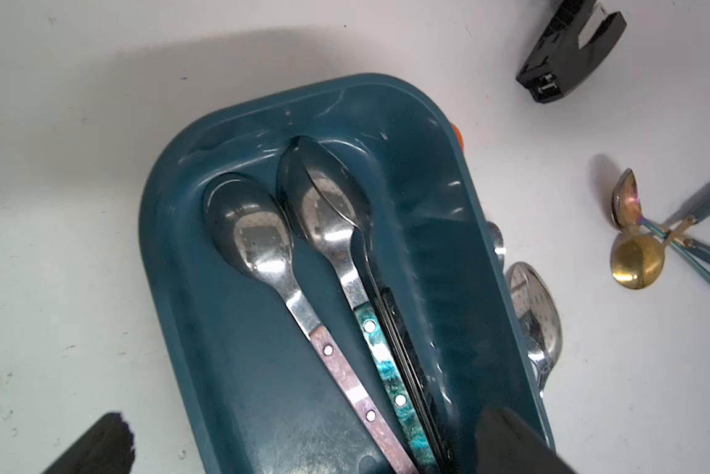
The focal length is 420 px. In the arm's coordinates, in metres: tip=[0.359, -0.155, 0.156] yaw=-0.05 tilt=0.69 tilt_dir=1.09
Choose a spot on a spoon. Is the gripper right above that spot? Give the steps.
Spoon: pixel (244, 217)
Where the gripper would land: (224, 332)
Offset right in the image ≈ 0.006 m
Offset up in the image ≈ 0.058 m
Image right, in the arm's axes = (cos(yaw), sin(yaw)) = (cos(-0.05), sin(-0.05)) = (0.999, -0.050)
Image up, in the arm's axes = (-sin(yaw), cos(yaw)) = (0.050, 0.999)
Move = offset right × image right + offset up × image up = 0.006 × (0.999, -0.050) + 0.058 × (0.050, 0.999) = (0.009, 0.058) m
Goal = tip + move = (0.359, -0.155) + (0.009, 0.058) = (0.368, -0.097) m
Length of the move = √(0.009² + 0.058²) = 0.059 m
Lined up (within 0.02 m)? 0.059 ≥ 0.02, so no
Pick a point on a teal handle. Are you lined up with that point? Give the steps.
Teal handle: pixel (367, 319)
Where the gripper would land: (224, 332)
Offset right in the image ≈ 0.082 m
Offset up in the image ≈ 0.004 m
Image right, in the arm's axes = (cos(yaw), sin(yaw)) = (cos(-0.05), sin(-0.05)) = (0.999, -0.050)
Image up, in the arm's axes = (-sin(yaw), cos(yaw)) = (0.050, 0.999)
Move = offset right × image right + offset up × image up = 0.082 × (0.999, -0.050) + 0.004 × (0.050, 0.999) = (0.082, 0.000) m
Goal = tip + move = (0.359, -0.155) + (0.082, 0.000) = (0.441, -0.155) m
Length of the move = √(0.082² + 0.000²) = 0.082 m
Lined up (within 0.02 m)? 0.082 ≥ 0.02, so no
